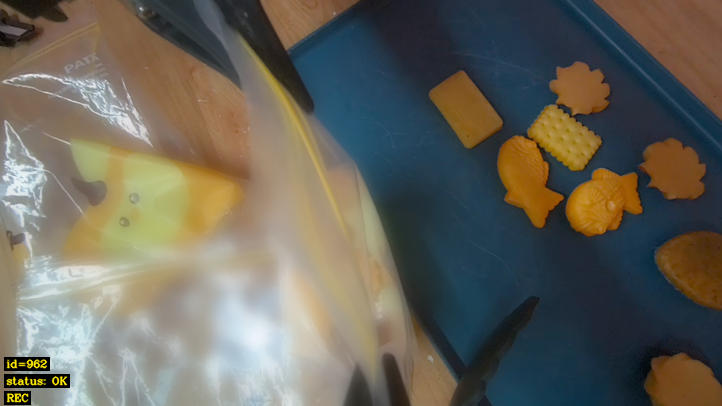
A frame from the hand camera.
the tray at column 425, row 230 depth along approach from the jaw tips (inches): 5.9
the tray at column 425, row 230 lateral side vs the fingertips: right
